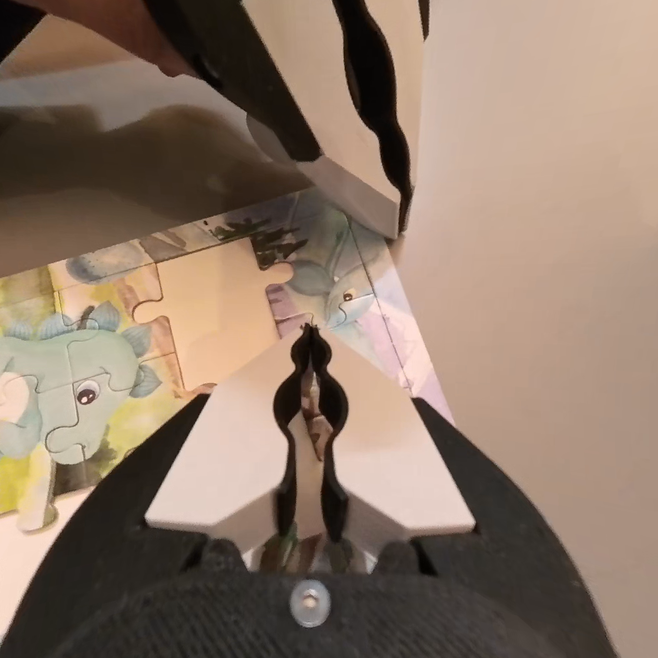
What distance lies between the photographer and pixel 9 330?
157 mm

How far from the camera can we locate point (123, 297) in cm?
16.3

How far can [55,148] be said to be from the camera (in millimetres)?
185

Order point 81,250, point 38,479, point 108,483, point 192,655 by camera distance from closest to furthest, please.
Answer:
point 192,655 → point 108,483 → point 38,479 → point 81,250

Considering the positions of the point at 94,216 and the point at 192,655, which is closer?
the point at 192,655

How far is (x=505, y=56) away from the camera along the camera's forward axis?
0.668ft

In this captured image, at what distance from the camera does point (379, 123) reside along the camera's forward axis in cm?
13.7

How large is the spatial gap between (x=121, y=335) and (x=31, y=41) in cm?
18.4

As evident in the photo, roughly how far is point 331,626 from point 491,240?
17.1 cm

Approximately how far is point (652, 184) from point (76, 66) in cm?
30.3

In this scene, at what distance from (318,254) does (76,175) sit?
0.132 m

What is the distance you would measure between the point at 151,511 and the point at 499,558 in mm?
62

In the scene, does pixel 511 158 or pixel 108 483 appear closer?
pixel 108 483

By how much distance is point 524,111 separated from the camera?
194mm

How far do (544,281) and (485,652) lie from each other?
161mm

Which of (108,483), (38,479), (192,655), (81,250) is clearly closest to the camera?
(192,655)

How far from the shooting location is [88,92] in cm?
19.5

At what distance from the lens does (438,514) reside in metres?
0.064

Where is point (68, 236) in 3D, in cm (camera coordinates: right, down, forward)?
(-12.9, -4.5, 17.1)

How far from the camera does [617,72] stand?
0.201 m

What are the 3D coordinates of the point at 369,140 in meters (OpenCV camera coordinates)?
(0.013, -0.064, 0.129)

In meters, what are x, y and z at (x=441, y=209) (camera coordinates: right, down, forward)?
(0.053, -0.056, 0.179)
